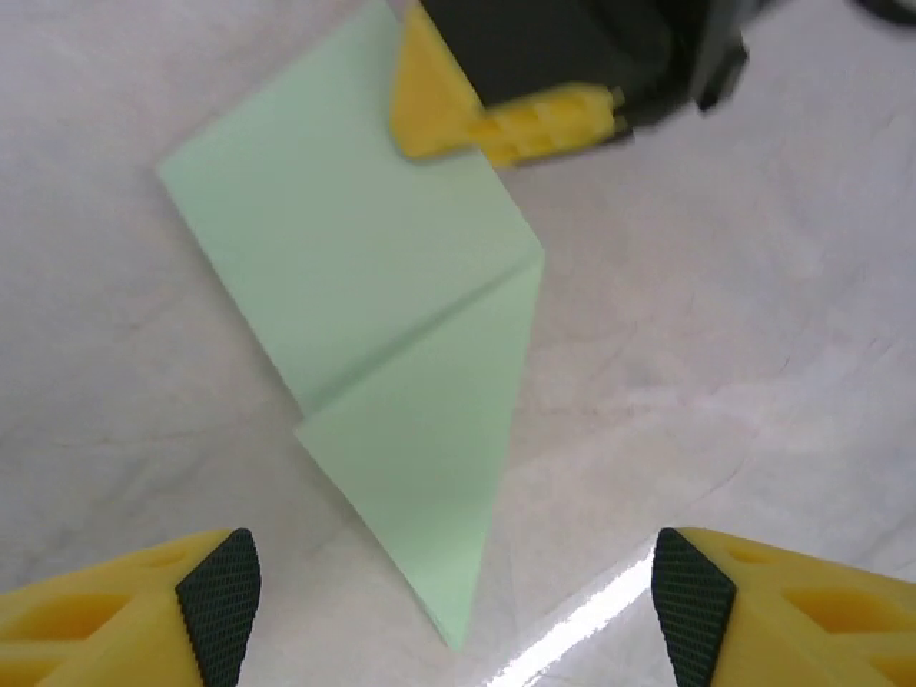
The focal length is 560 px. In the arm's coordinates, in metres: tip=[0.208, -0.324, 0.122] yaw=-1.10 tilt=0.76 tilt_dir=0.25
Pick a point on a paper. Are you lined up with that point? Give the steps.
Paper: at (379, 272)
Going straight down, the gripper lands at: (395, 533)
Offset right in the picture ≈ -0.009 m
Offset up in the picture ≈ 0.080 m
Picture right, in the arm's axes = (cos(yaw), sin(yaw)) = (cos(-1.10), sin(-1.10)) = (0.454, -0.891)
Picture up, in the arm's axes = (-sin(yaw), cos(yaw)) = (0.891, 0.454)
Move = offset right × picture right + offset up × picture up = -0.009 × (0.454, -0.891) + 0.080 × (0.891, 0.454) = (0.067, 0.044) m
New position = tip + move = (0.208, -0.324) + (0.067, 0.044) = (0.275, -0.280) m
Distance to move = √(0.067² + 0.044²) = 0.080 m
Lined up (within 0.02 m)? 0.080 ≥ 0.02, so no
